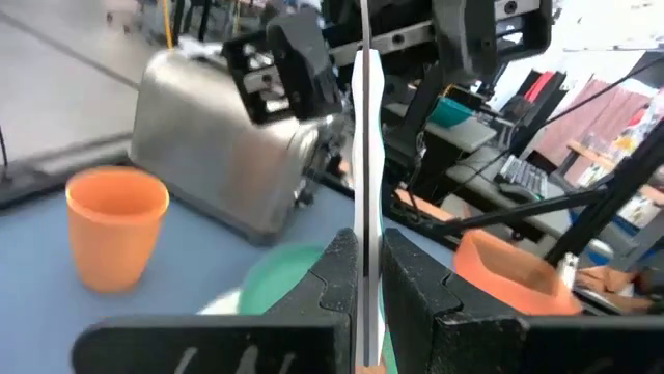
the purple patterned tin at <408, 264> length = Not in view.
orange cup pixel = <117, 225>
